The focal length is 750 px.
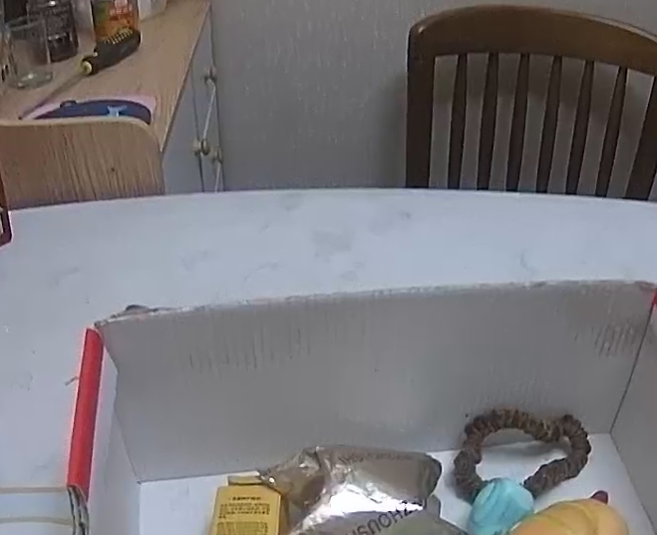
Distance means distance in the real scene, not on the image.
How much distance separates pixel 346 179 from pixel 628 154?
50.1 cm

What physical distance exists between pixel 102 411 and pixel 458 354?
0.172 metres

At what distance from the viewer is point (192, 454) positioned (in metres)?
0.372

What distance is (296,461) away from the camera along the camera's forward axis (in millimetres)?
332

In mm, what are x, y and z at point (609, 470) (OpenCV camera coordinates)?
(158, 110, 385)

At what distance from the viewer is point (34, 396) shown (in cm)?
43.8

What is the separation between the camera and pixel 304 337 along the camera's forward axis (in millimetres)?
345

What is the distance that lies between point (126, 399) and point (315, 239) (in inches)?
10.25

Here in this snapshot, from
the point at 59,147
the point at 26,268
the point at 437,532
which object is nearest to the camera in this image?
the point at 437,532

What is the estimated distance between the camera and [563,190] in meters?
1.260

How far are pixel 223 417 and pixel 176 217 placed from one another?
10.96 inches

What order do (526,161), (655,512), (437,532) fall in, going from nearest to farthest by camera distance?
(437,532) → (655,512) → (526,161)

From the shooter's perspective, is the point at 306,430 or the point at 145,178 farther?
the point at 145,178

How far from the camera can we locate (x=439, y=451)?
0.396 metres

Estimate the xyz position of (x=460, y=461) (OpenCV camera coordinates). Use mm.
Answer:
(69, 100, 375)

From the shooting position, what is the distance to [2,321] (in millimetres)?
499

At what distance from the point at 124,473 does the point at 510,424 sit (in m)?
0.200

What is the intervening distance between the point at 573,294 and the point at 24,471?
1.022 ft

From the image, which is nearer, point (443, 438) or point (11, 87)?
point (443, 438)

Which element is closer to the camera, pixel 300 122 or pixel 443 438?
pixel 443 438

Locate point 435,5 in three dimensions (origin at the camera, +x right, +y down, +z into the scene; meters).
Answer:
(0.170, -0.438, 1.171)

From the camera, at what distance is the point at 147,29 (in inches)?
38.56

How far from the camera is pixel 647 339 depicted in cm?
36.1
